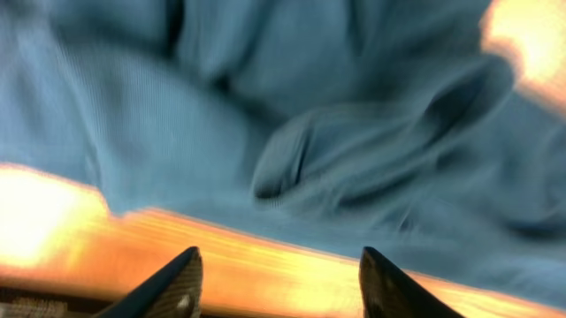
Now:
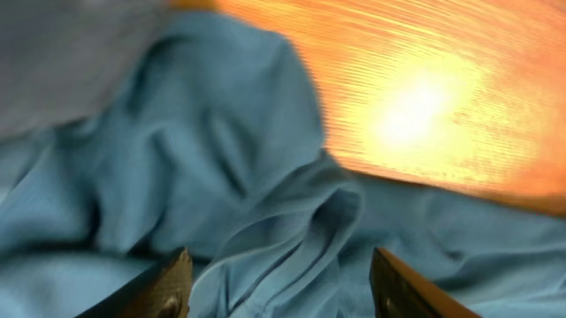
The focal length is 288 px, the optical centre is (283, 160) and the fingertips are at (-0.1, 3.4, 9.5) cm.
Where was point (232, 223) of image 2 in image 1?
[330, 83]
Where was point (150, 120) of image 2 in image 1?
out of view
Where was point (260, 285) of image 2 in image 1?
[341, 164]
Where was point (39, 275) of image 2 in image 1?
[110, 66]
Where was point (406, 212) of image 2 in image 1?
[530, 138]
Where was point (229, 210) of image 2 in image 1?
[336, 65]
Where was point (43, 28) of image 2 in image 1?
out of view
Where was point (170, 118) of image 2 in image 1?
out of view
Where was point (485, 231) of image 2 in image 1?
out of view
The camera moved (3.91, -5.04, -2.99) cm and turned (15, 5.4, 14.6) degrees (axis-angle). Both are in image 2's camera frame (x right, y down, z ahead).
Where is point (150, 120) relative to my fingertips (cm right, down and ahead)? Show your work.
In image 1: out of view, so can't triangulate
Depth ~ 16.3 cm
Right of the camera = (x - centre x) * depth / focal length = (150 - 283) * 16.3 / 288 = -7.5 cm
Down from the camera = (y - centre y) * depth / focal length = (120 - 160) * 16.3 / 288 = -2.3 cm
Offset = (right, down, depth) - fingertips = (-7.5, -2.3, 16.3) - (-0.1, 3.4, 9.5) = (-7.4, -5.7, 6.8) cm
Between the fingers? no
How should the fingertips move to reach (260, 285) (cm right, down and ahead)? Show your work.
In image 1: (341, 164)
Lens distortion: small
Without the rotation = (341, 164) rotated by (-15, -5.4, -14.6) degrees = (324, 228)
Disparity in x = 324 - 260 = 64 px
Pixels from centre = 324 - 283 = 41 px
Depth = (focal length * move right - pixels from centre * move ahead) / disparity = (288 * 3.91 - 41 * (-2.99)) / 64 = (1126.08 - (-122.59)) / 64 = 1248.67 / 64 = 19.5 cm
Right of the camera = (x - centre x) * depth / focal length = (260 - 283) * 19.5 / 288 = -1.6 cm
Down from the camera = (y - centre y) * depth / focal length = (285 - 160) * 19.5 / 288 = 8.5 cm
Offset = (right, down, depth) - fingertips = (-1.6, 8.5, 19.5) - (-0.1, 3.4, 9.5) = (-1.5, 5.1, 10.0) cm
Between the fingers? no
